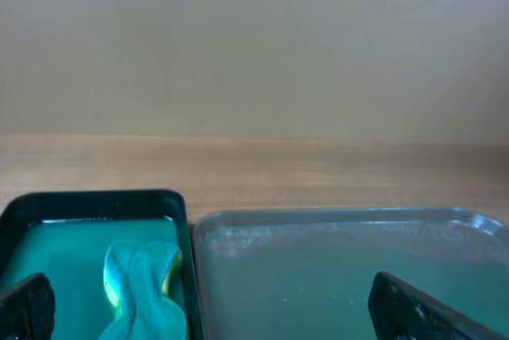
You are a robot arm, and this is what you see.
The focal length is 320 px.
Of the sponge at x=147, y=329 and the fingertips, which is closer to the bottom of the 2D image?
The sponge at x=147, y=329.

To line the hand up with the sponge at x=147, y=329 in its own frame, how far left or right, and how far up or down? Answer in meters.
Left: 0.05 meters, down: 0.13 meters.

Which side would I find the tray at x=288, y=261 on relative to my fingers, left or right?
Right.

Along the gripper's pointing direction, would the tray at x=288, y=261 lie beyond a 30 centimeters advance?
No.

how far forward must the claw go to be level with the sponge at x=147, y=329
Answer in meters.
0.09 meters.

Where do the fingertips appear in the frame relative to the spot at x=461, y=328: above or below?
Above.

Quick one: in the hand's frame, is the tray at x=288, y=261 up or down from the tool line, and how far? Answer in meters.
Down: 0.16 meters.

